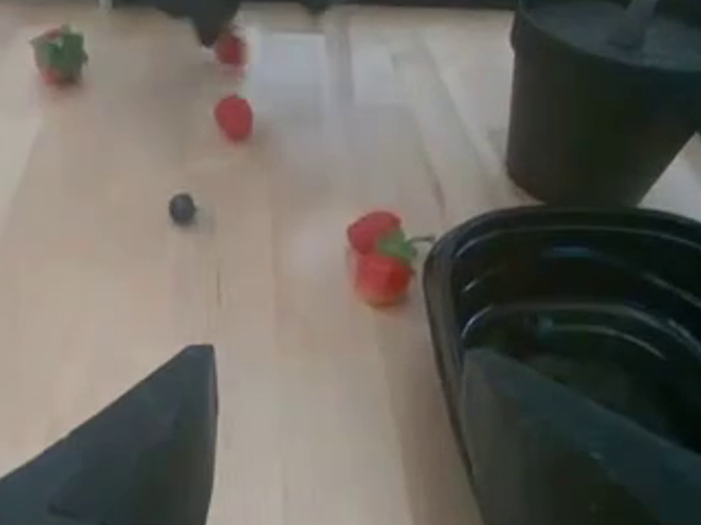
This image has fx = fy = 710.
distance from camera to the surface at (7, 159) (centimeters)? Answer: 40.1 cm, roughly.
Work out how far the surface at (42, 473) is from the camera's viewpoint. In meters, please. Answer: About 0.062 m from the camera.
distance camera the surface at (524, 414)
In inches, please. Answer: 3.5 in.
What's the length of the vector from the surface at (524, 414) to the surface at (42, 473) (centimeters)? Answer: Around 5.6 cm, point to point.
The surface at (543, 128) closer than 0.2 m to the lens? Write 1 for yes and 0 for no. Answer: 0
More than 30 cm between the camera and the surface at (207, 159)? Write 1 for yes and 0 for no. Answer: 1
